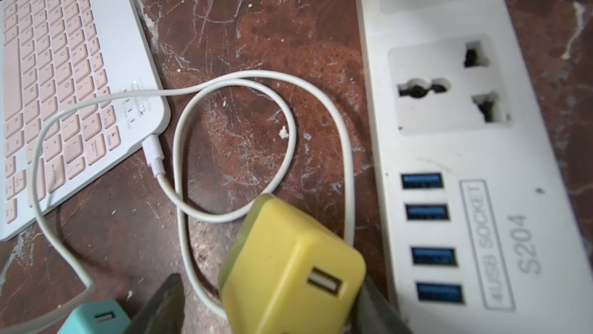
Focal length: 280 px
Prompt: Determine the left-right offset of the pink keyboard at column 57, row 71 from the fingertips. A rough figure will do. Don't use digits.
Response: seventeen centimetres left

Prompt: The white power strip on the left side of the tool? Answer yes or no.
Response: no

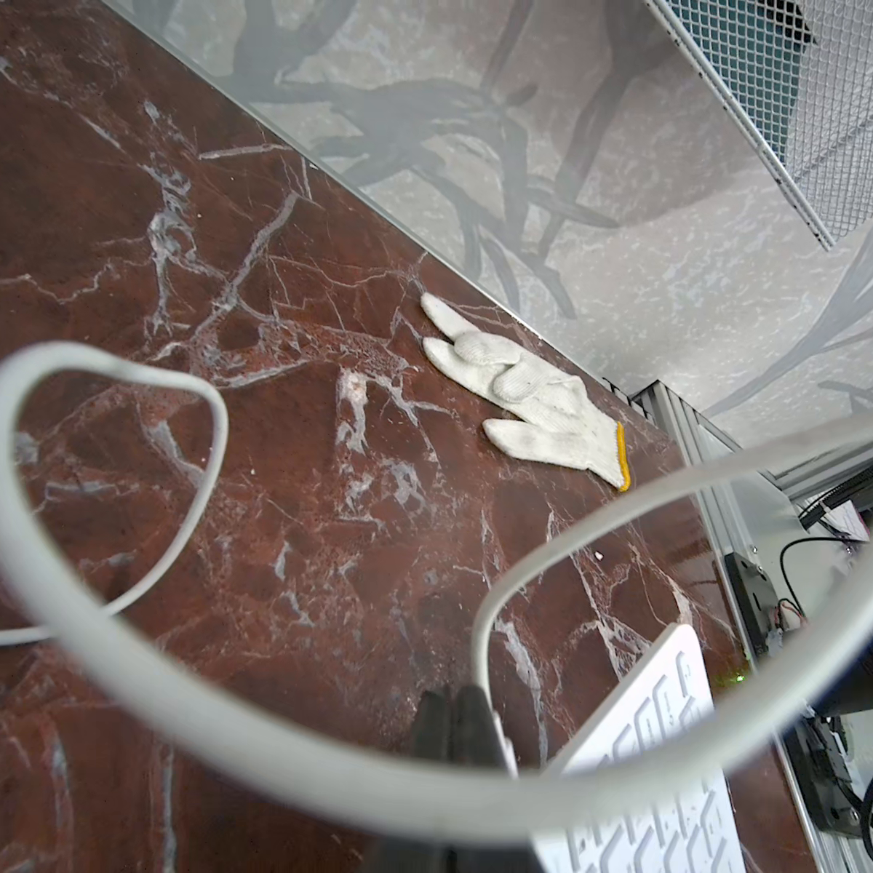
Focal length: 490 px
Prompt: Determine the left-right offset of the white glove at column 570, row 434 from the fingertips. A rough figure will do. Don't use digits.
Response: nine centimetres right

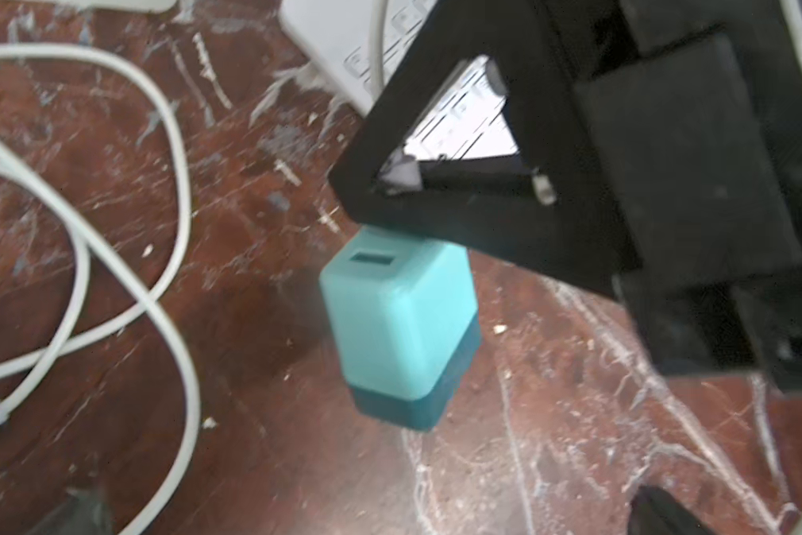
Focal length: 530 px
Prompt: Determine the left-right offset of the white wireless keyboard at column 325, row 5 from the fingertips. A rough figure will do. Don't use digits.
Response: two centimetres left

